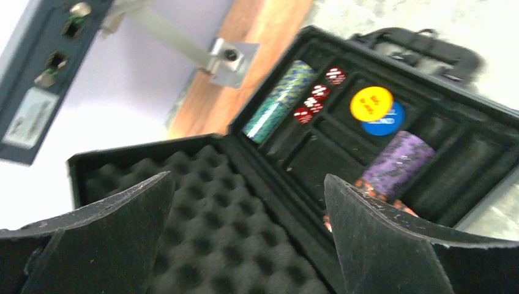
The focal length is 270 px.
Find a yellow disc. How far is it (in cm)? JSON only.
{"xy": [372, 101], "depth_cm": 34.2}
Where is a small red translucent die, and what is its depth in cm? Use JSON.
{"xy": [303, 116], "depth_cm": 38.9}
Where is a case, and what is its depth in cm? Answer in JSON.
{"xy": [467, 125], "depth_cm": 26.7}
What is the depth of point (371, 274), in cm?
8.8
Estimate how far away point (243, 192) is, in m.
0.358
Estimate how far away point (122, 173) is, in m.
0.345
